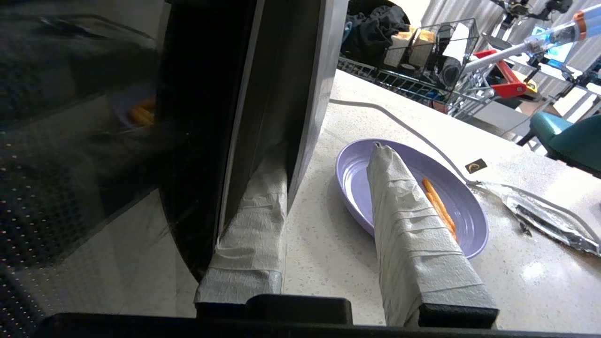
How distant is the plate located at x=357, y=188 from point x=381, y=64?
689 millimeters
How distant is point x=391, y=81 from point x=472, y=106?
267 millimeters
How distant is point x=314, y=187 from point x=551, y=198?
432 millimeters
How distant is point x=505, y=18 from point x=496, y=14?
149 millimeters
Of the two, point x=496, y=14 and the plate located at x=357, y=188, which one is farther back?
point x=496, y=14
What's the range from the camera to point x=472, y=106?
955 millimeters
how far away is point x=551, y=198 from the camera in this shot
511 millimeters
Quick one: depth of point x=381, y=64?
951 millimeters
